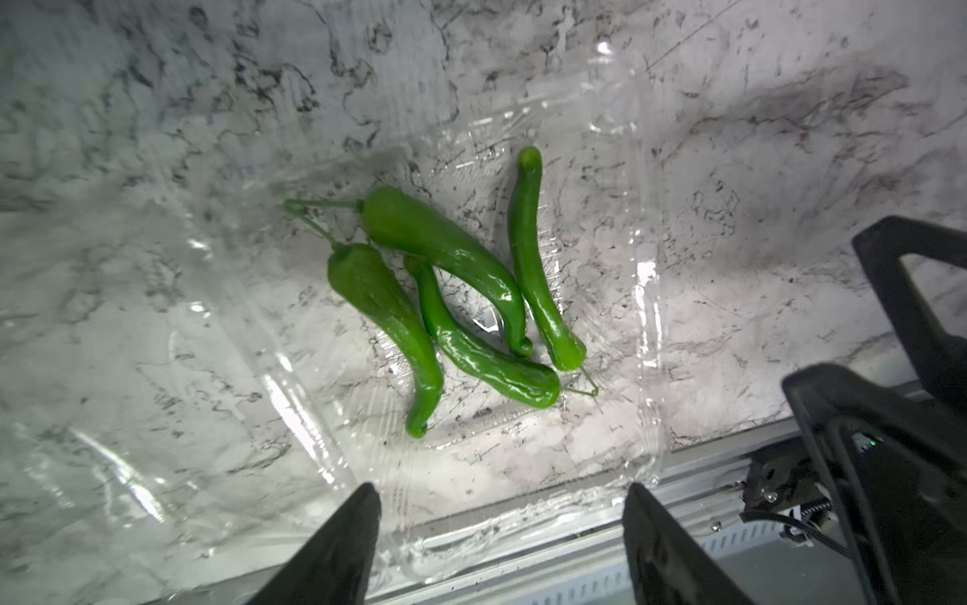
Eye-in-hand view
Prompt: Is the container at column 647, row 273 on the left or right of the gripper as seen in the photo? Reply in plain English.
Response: To center on the container at column 647, row 273, the arm must translate right.

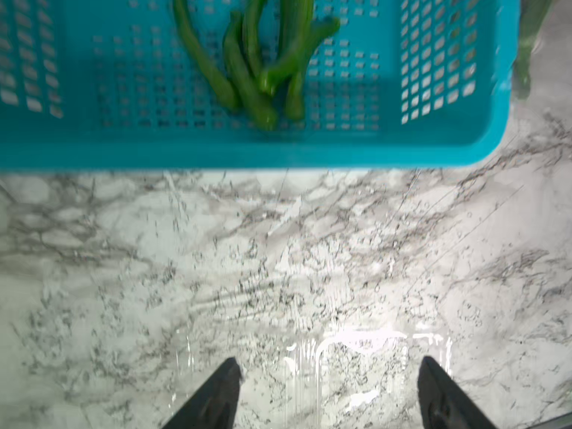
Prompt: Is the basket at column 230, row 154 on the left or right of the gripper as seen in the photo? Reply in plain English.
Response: To center on the basket at column 230, row 154, the arm must translate left.

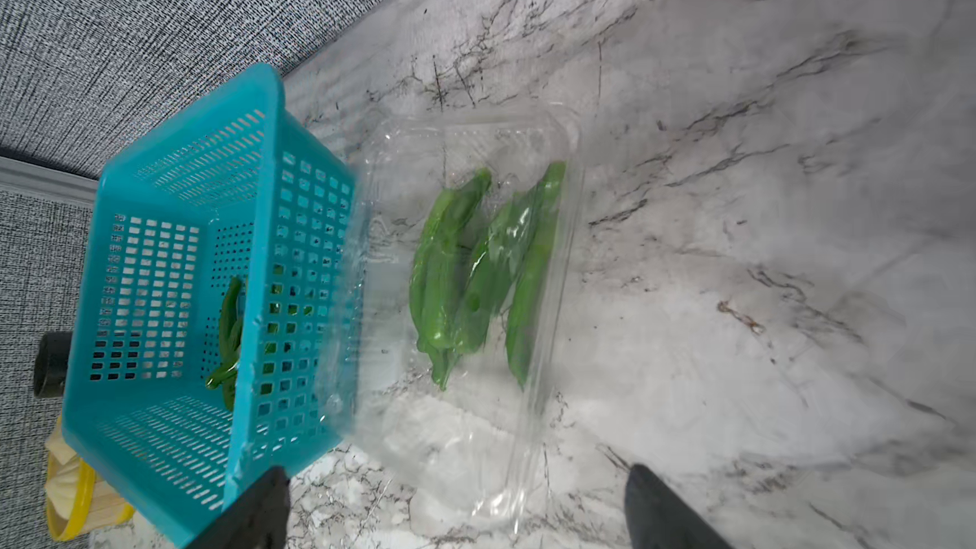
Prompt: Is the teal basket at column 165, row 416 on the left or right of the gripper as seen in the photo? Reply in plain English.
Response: To center on the teal basket at column 165, row 416, the arm must translate left.

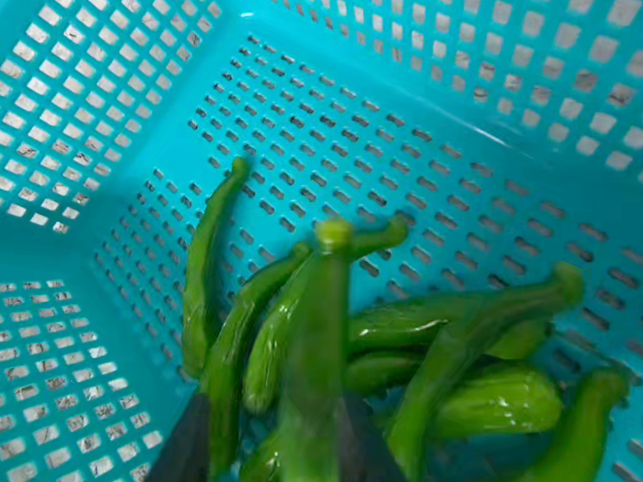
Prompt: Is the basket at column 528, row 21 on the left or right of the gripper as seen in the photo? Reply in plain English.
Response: To center on the basket at column 528, row 21, the arm must translate right.

